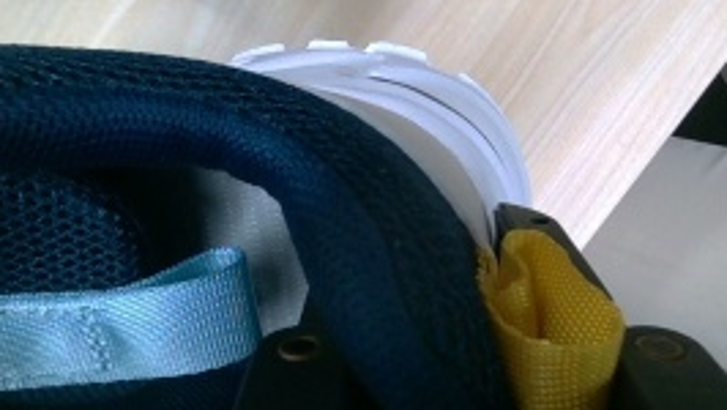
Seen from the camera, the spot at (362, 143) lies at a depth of 0.081 m.
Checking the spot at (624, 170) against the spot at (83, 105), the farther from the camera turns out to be the spot at (624, 170).
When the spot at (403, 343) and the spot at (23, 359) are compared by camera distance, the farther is the spot at (23, 359).
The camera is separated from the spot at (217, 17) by 0.294 m.
